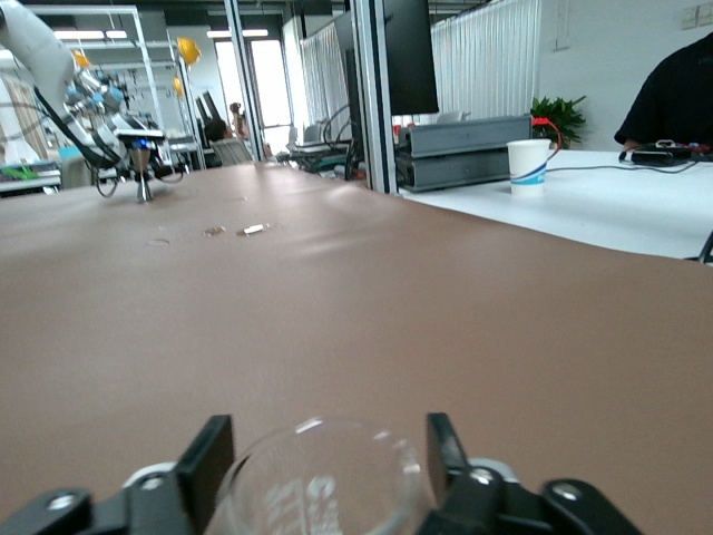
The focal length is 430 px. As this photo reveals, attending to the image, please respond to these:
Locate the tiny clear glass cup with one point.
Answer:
(318, 479)

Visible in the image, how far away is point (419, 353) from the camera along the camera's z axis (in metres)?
0.267

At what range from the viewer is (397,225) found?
0.565m

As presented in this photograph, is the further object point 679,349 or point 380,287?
point 380,287

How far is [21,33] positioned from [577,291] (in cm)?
131.4

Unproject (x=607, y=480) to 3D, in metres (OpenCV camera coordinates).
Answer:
(0.096, 0.082, 0.166)

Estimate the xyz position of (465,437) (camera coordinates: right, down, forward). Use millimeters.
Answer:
(48, 77, 196)

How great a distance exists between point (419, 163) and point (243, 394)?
66.1 cm

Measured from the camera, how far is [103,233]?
28.97 inches

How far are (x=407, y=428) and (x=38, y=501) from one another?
14.6 centimetres

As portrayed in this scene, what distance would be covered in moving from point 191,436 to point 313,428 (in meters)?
0.063

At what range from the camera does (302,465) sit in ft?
0.614

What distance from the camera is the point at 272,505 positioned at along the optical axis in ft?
0.557

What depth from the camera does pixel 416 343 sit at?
0.917ft

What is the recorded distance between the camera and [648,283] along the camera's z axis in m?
0.324

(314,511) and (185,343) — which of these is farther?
(185,343)

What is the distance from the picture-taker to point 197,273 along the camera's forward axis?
466 millimetres

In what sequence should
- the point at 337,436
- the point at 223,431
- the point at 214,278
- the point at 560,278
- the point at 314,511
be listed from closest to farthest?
1. the point at 223,431
2. the point at 314,511
3. the point at 337,436
4. the point at 560,278
5. the point at 214,278
